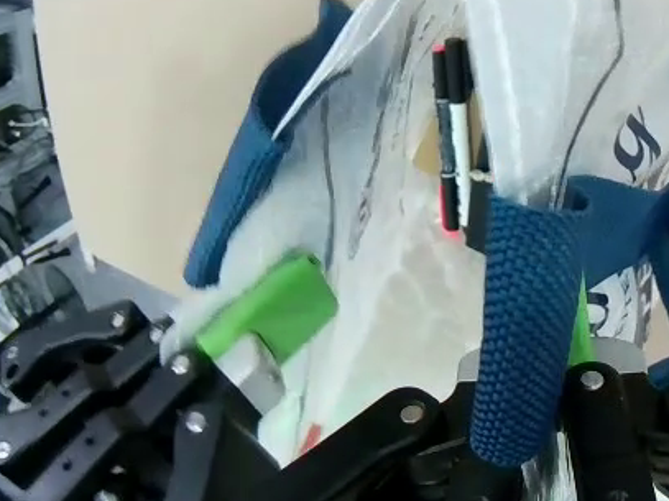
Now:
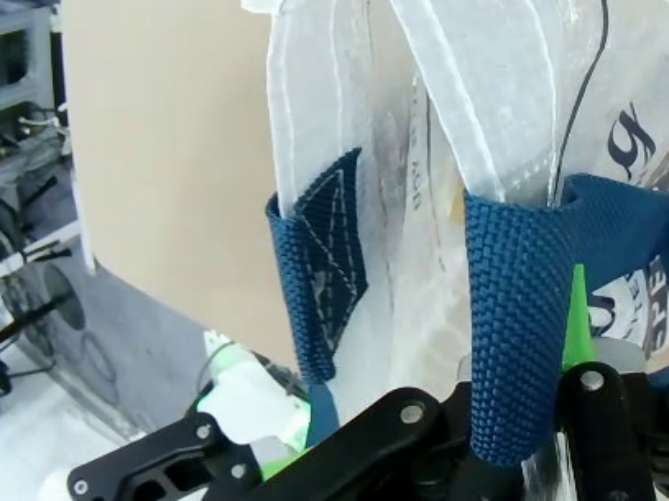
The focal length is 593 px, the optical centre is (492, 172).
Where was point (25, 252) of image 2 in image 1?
[24, 254]
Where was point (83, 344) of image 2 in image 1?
hidden
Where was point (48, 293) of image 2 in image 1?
[50, 294]
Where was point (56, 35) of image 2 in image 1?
[35, 33]
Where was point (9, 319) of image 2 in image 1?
[14, 324]
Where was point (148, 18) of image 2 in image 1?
[116, 4]
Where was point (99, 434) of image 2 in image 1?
hidden
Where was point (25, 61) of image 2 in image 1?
[10, 65]
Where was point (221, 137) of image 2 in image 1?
[193, 113]
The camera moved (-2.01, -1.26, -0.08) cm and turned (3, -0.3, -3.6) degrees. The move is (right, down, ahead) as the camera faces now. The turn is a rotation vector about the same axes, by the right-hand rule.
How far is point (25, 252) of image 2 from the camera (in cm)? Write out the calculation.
In image 1: (24, 254)
Lens distortion: too large to triangulate
Depth by eye ≈ 167.9 cm
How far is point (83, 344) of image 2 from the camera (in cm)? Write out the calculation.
In image 1: hidden, so can't triangulate
Depth by eye ≈ 230.7 cm
